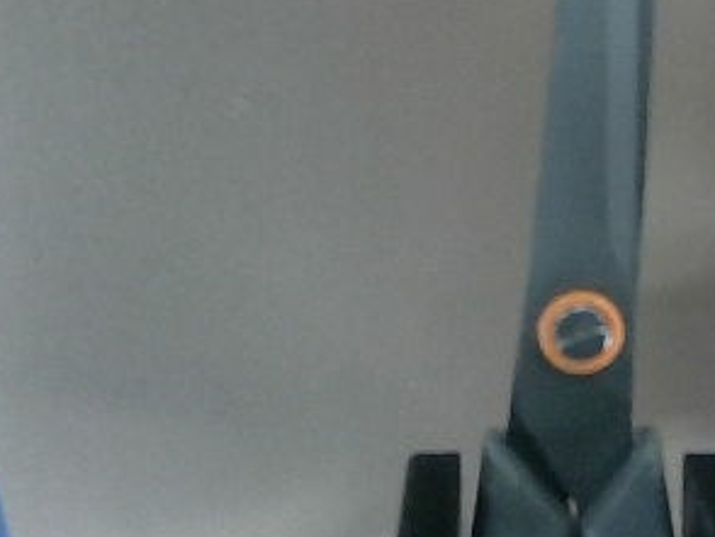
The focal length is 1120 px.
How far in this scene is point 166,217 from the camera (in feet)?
0.62

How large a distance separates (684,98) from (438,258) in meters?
0.05

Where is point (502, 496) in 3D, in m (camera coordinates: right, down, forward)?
(0.018, 0.029, 0.144)

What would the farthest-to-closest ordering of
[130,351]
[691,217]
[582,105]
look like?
[130,351], [691,217], [582,105]

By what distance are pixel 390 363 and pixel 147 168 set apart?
5.1 centimetres

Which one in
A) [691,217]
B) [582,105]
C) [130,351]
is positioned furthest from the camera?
[130,351]

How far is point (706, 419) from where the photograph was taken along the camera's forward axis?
0.18 m

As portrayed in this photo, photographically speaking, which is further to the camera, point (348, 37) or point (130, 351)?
point (130, 351)

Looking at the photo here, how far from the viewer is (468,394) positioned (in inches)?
7.50

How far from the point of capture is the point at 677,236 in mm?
177

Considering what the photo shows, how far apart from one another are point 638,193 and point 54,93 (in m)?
0.10

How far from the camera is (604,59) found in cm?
14.0

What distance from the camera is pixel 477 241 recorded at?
18.2 centimetres

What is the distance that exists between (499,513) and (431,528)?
0.034ft

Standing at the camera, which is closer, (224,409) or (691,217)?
(691,217)

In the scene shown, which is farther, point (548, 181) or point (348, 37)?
point (348, 37)

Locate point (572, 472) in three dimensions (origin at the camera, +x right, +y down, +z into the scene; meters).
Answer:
(0.027, 0.026, 0.143)

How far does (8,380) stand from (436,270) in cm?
7.7

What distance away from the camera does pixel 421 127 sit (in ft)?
0.58

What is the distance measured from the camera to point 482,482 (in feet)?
0.48

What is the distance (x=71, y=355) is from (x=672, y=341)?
0.334 ft

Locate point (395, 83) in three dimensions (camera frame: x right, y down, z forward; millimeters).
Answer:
(6, -29, 177)

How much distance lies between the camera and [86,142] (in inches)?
7.42
